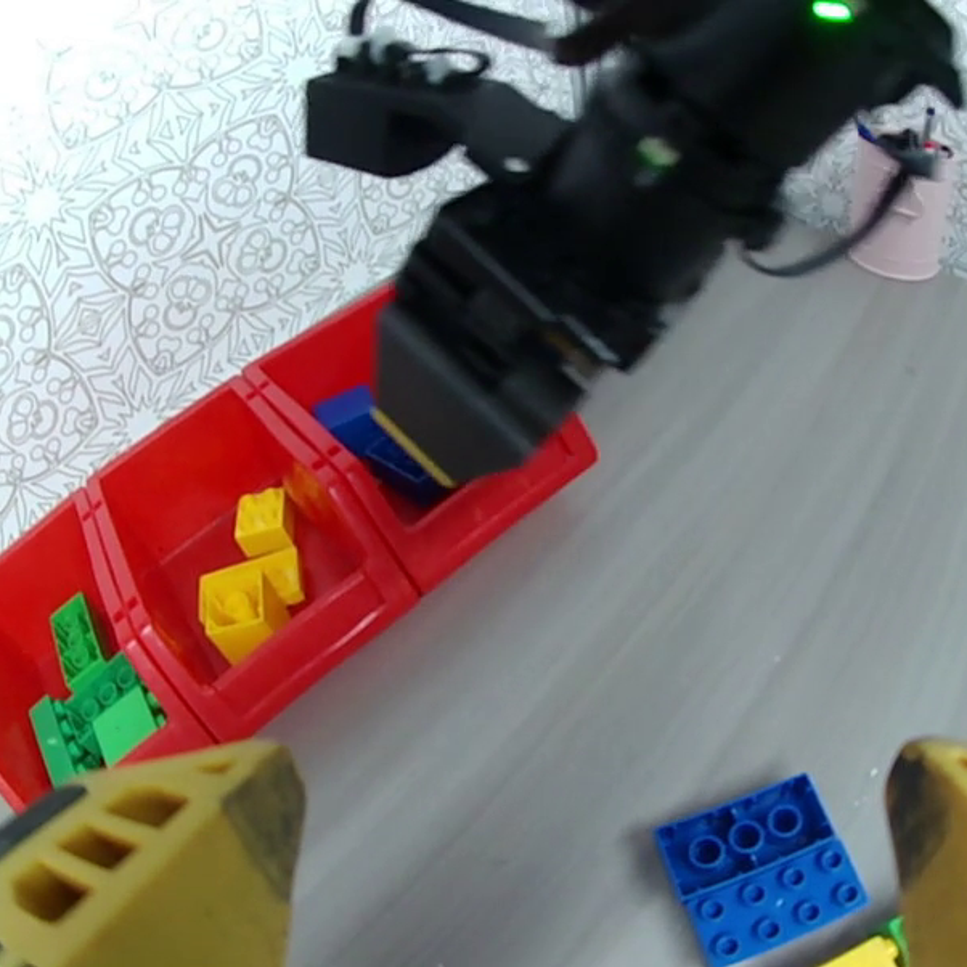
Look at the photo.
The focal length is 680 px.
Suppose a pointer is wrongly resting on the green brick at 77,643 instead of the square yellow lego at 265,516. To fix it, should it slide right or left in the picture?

Right

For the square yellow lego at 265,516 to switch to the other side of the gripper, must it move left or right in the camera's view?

Right

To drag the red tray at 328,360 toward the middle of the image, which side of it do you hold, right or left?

Right

